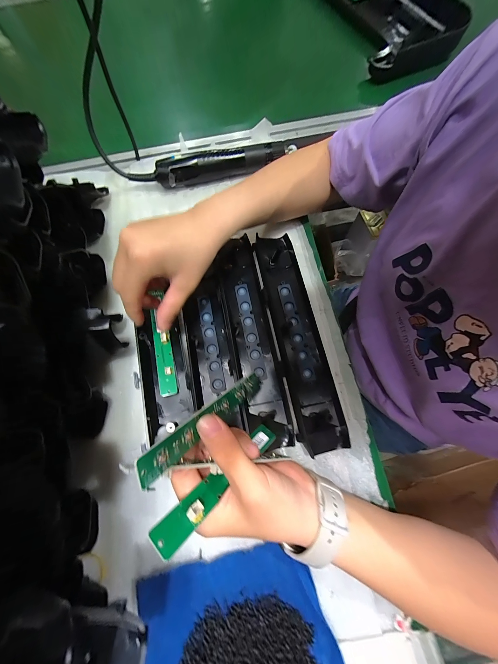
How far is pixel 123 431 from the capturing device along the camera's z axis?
0.884 feet

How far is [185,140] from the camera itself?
40.5 centimetres

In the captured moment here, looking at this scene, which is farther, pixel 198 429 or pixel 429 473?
pixel 429 473

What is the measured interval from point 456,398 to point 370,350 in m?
0.134

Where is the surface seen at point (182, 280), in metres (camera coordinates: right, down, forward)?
(-0.063, -0.049, 0.221)

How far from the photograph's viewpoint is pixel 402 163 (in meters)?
0.236

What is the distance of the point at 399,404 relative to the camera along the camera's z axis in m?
0.317

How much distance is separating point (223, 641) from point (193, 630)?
0.029 meters

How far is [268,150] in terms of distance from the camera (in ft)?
1.144

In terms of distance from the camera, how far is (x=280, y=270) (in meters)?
0.319

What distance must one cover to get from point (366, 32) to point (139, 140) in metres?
0.818

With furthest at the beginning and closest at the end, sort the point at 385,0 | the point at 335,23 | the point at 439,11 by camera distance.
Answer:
1. the point at 335,23
2. the point at 385,0
3. the point at 439,11

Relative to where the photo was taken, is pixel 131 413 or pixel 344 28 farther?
pixel 344 28

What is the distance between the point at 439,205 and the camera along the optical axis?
214mm

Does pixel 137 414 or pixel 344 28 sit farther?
pixel 344 28

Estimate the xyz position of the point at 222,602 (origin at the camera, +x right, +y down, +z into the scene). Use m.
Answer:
(-0.025, 0.251, 0.217)

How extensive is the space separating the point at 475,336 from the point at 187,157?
1.351 feet

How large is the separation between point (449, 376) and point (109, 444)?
0.362 meters

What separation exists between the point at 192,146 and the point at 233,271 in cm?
27.2

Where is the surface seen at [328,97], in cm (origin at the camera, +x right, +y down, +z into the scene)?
(29.1, -86.3, 85.8)

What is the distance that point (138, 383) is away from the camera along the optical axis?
0.859ft

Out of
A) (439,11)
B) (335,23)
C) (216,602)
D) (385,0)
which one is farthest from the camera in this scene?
(335,23)

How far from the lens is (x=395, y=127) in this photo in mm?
235
